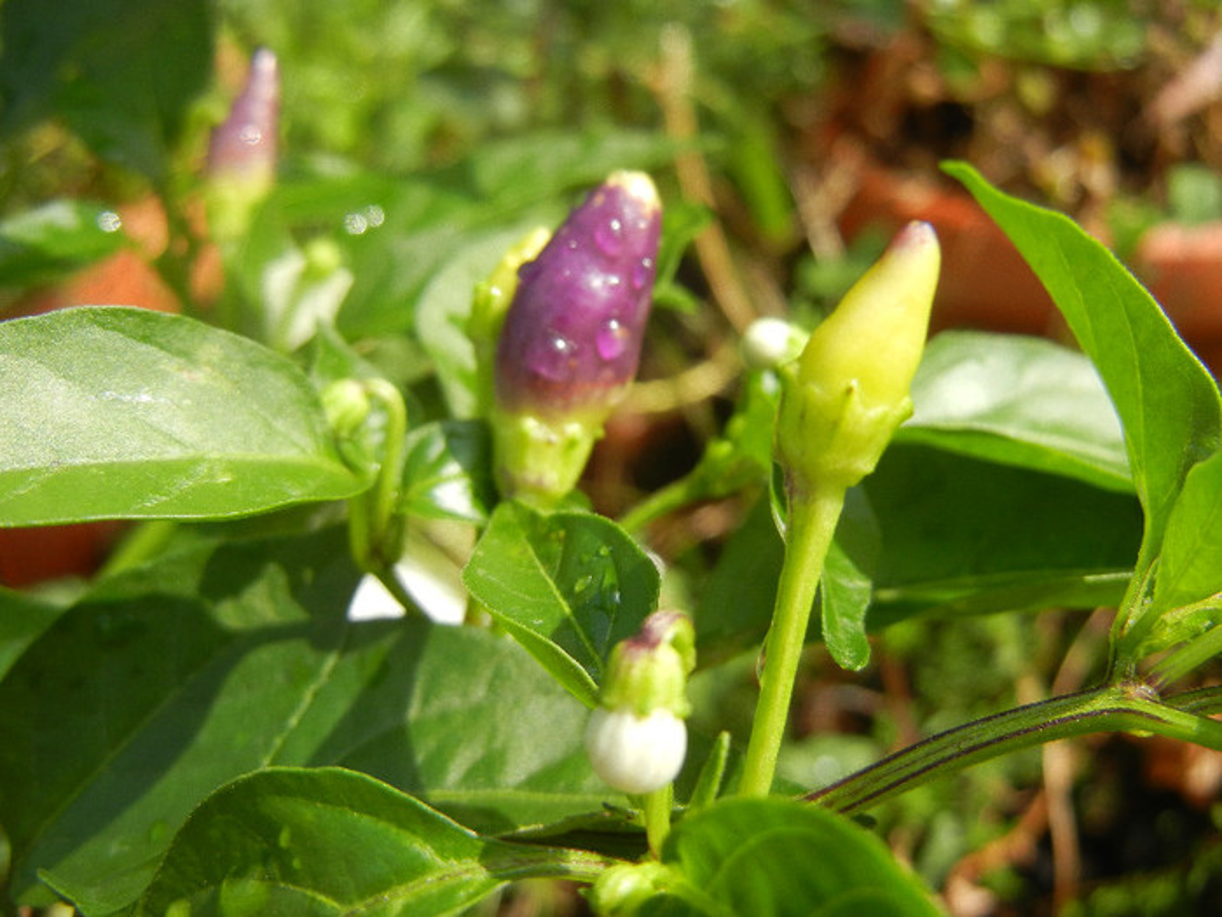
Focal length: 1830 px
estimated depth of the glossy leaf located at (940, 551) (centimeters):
15.6
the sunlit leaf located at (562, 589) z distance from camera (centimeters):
13.7
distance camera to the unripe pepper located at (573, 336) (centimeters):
14.4
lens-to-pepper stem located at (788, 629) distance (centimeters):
13.0
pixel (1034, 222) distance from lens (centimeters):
13.4
